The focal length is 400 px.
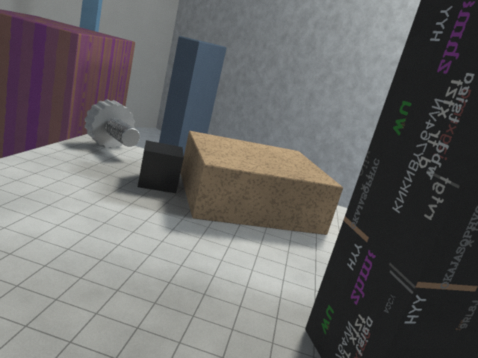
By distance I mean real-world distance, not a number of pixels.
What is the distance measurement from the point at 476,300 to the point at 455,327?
14 mm

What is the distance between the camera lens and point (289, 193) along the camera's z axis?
0.32m

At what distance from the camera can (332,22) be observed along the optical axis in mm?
2744

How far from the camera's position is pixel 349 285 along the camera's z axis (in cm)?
18.3

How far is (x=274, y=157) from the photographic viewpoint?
371mm

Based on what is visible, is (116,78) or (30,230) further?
(116,78)

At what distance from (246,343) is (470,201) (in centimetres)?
11.8

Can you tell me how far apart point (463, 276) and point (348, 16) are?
2.82 meters

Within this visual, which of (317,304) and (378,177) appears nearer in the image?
(378,177)

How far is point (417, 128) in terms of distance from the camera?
156mm

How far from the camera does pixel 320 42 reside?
2.82m

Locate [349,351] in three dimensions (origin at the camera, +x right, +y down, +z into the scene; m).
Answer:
(0.048, 0.075, 0.176)

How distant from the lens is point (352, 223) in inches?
7.37

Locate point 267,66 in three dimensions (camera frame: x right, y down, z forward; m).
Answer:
(0.219, -0.880, 3.162)

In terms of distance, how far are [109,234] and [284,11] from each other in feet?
10.07

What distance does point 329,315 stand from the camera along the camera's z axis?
19.4cm

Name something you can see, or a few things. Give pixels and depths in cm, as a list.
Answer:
- bolt (111, 124): 40.9 cm
- block (160, 167): 34.2 cm

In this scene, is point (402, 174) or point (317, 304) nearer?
point (402, 174)
